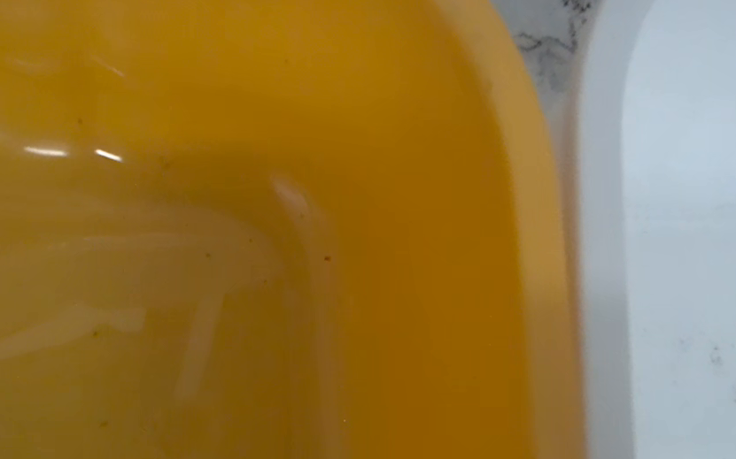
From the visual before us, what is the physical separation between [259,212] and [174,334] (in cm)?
3.4

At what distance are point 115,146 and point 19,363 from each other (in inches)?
1.98

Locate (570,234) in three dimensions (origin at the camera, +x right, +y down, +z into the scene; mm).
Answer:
(29, 2, 89)

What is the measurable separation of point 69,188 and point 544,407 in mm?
111

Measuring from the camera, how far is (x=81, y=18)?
112mm

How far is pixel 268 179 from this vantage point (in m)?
0.145

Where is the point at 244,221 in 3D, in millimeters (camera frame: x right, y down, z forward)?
(-30, -1, 143)

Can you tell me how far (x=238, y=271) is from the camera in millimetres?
140

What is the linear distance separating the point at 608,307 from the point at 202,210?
9.3cm

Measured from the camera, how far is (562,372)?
3.13 inches

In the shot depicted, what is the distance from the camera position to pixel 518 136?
89mm

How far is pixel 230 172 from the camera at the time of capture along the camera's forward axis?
14.3cm

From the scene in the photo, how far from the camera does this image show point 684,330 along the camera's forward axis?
17.2 cm

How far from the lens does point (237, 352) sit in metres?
0.135

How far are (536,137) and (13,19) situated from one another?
0.312 ft

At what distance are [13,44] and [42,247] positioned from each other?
39 mm

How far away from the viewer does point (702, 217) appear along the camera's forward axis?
181mm

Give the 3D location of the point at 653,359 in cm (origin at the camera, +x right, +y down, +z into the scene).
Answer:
(7.8, 3.5, 16.7)
